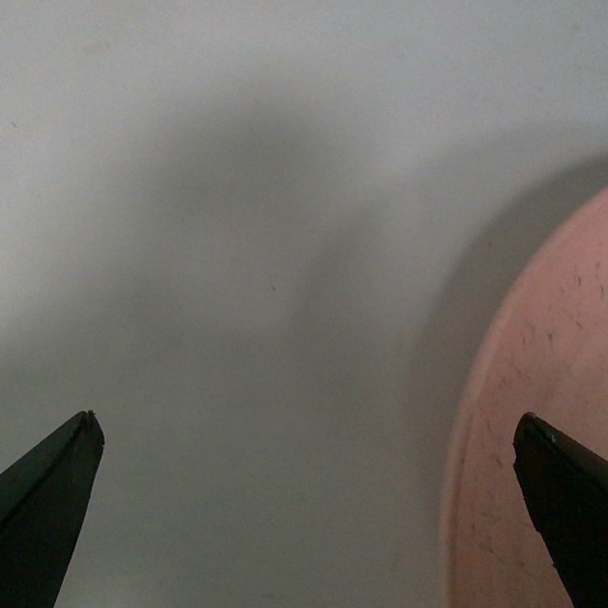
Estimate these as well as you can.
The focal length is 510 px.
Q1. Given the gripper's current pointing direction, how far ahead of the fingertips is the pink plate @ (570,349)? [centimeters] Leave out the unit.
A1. 3.1

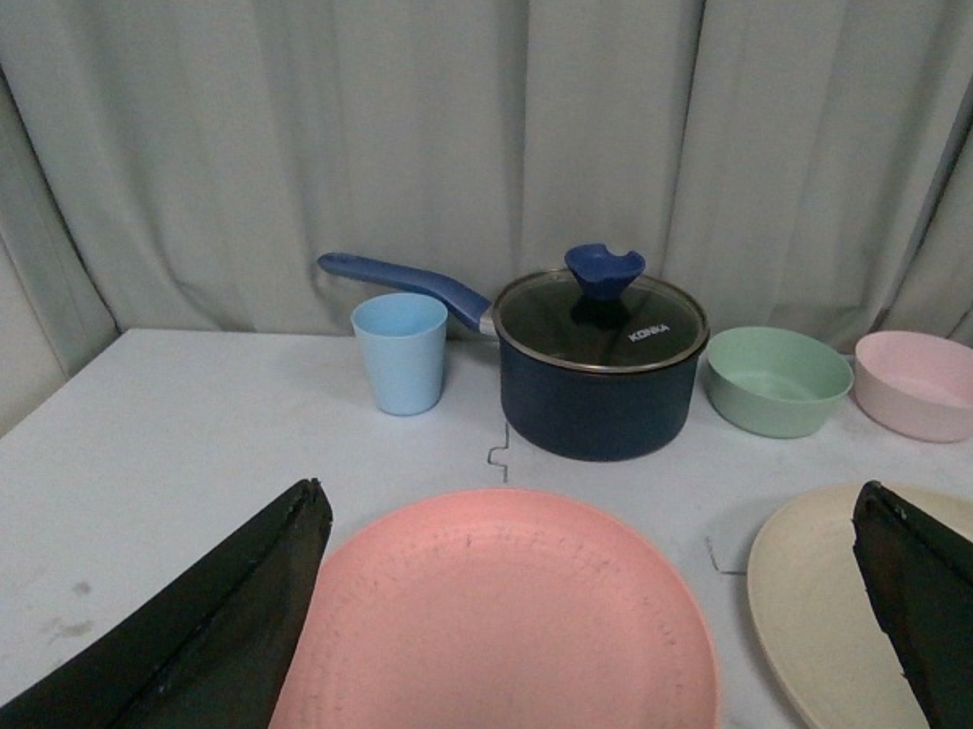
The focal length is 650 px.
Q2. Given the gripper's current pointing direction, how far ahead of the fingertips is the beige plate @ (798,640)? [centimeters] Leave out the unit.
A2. 15.4

